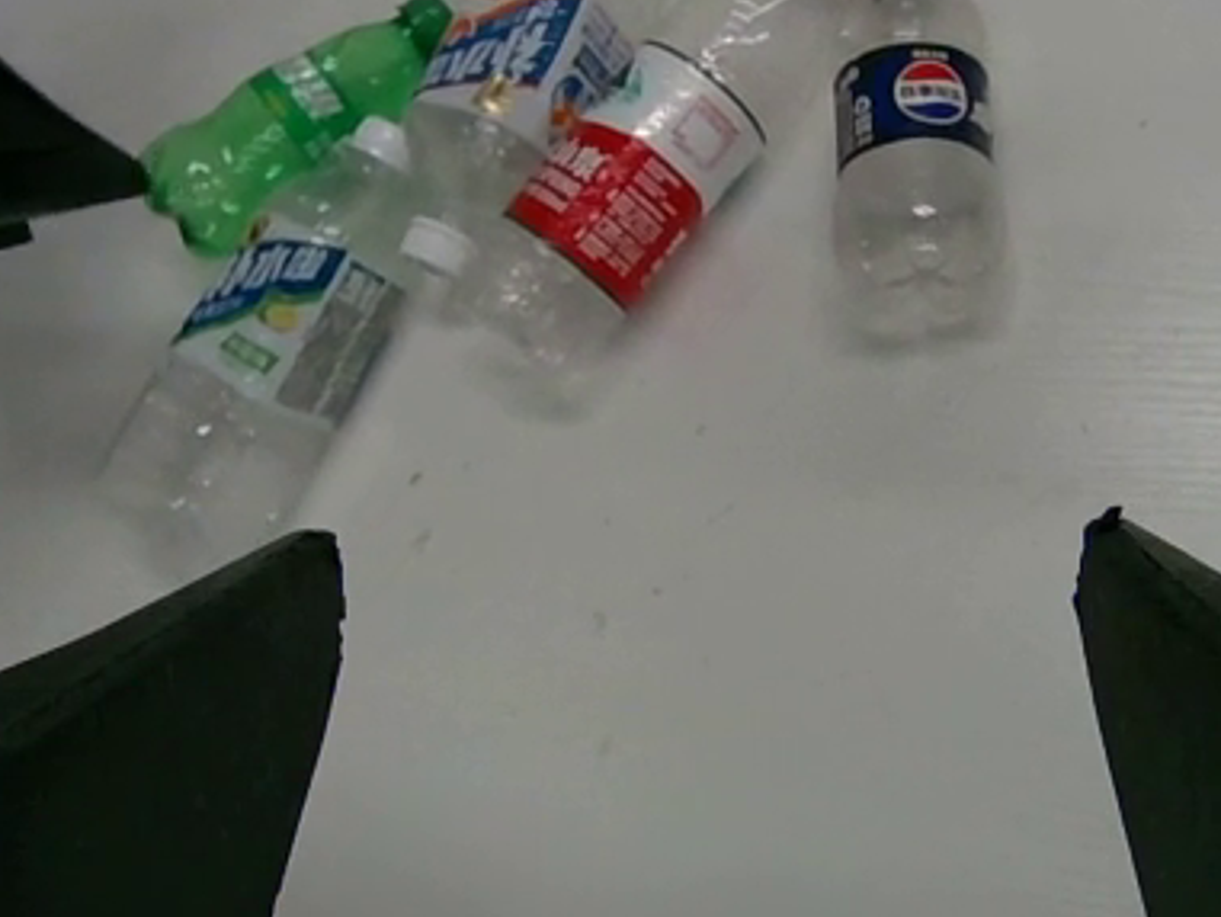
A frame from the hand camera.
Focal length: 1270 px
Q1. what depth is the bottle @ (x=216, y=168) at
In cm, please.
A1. 55.0 centimetres

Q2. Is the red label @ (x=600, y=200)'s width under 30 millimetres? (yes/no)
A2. No

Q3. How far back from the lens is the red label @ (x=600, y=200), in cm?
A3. 46.4 centimetres

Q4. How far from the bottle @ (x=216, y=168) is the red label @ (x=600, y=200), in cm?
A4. 20.0 centimetres

